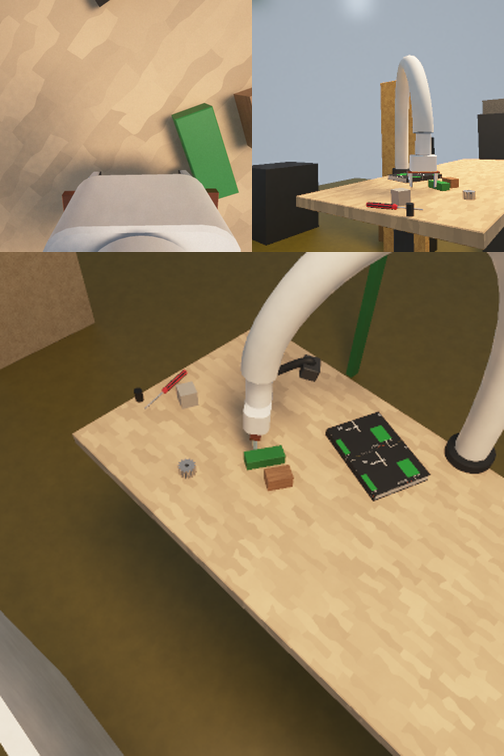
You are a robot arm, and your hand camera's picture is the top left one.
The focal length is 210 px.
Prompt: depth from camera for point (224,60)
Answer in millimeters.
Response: 161

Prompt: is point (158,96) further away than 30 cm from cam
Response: No.

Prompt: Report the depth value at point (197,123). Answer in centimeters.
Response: 15

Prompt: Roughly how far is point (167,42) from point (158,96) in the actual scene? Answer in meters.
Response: 0.04

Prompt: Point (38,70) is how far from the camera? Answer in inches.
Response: 7

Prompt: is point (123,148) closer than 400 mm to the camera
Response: Yes.

